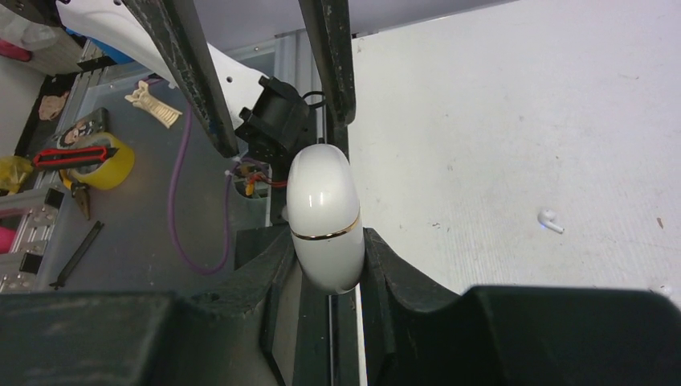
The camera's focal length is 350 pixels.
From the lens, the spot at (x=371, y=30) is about 0.65 m away.
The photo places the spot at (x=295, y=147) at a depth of 0.47 m.
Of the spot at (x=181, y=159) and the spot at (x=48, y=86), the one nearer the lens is the spot at (x=181, y=159).
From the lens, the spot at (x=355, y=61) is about 0.60 m away.
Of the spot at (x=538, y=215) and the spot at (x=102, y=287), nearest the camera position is the spot at (x=538, y=215).
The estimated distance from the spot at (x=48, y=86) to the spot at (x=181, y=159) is 2.43 m.
